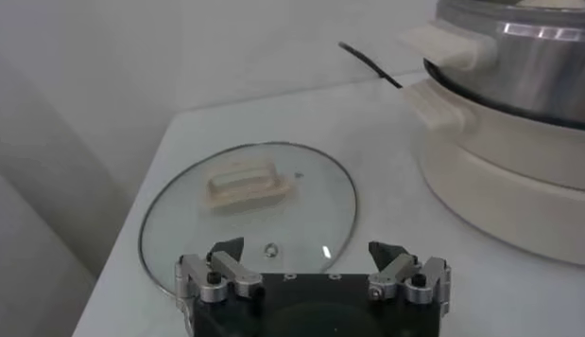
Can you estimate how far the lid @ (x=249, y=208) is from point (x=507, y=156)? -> About 27.9 cm.
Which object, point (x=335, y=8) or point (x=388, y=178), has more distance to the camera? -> Point (x=335, y=8) is the farther one.
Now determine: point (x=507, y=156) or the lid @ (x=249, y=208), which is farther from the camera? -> The lid @ (x=249, y=208), I'd say.
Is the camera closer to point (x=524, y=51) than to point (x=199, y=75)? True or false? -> True.
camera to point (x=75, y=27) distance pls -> Around 53.6 cm.
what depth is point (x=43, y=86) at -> It's 58.6 cm away.
